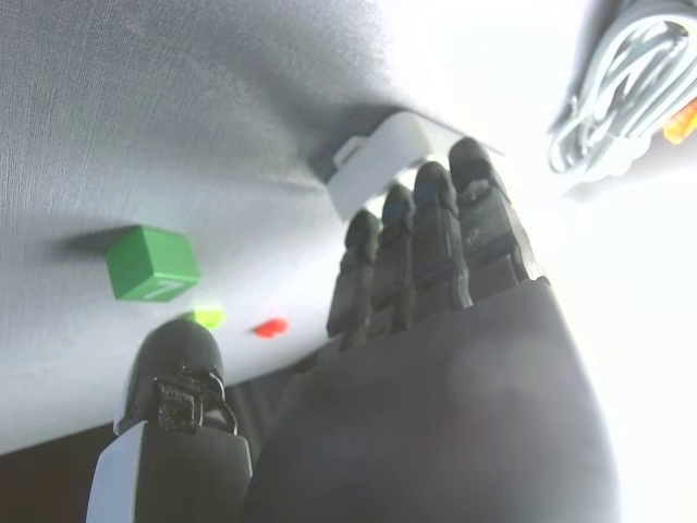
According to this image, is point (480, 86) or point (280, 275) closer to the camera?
point (480, 86)

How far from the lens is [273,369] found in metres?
0.81

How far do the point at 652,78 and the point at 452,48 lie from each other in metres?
0.14

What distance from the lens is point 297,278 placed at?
1.111 ft

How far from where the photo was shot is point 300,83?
0.14 metres

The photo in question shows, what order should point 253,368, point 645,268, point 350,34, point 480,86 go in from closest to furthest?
point 350,34 → point 480,86 → point 645,268 → point 253,368

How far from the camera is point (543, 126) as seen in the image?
0.857 ft

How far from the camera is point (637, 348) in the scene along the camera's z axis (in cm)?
55.9

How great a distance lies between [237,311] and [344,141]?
231mm

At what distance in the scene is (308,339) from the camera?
65.6 cm

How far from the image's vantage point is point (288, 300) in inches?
15.27

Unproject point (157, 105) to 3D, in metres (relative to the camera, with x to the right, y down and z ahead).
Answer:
(-0.074, -0.058, 0.122)

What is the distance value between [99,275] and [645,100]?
0.34 metres

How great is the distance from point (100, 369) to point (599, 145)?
47.0 centimetres

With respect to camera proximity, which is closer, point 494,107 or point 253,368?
point 494,107

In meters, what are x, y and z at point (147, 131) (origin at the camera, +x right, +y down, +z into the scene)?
(-0.082, -0.052, 0.130)

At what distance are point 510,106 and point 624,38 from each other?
0.06 meters

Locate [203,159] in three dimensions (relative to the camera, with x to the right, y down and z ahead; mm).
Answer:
(-72, -49, 154)

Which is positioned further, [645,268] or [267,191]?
[645,268]

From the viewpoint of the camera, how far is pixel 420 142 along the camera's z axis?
0.17m

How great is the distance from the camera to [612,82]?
19.7cm

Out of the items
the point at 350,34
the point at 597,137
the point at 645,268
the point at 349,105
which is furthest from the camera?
the point at 645,268
